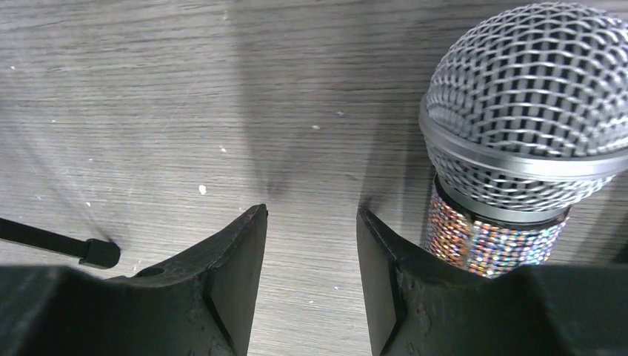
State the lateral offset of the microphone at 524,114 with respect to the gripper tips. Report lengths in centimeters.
Probably 5.0 centimeters to the right.
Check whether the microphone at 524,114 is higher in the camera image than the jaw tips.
Yes.
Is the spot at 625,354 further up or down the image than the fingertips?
The spot at 625,354 is further down in the image.
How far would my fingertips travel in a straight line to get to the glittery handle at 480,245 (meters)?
0.074 meters, roughly.
